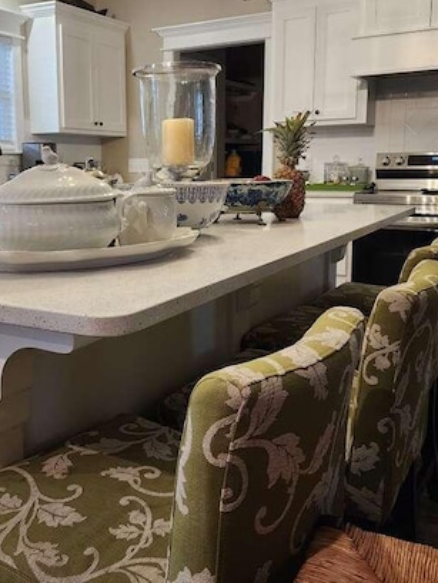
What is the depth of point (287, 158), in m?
2.00
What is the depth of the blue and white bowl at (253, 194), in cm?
186.2
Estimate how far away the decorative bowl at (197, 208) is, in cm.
150.9
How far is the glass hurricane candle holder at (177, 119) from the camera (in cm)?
180.4
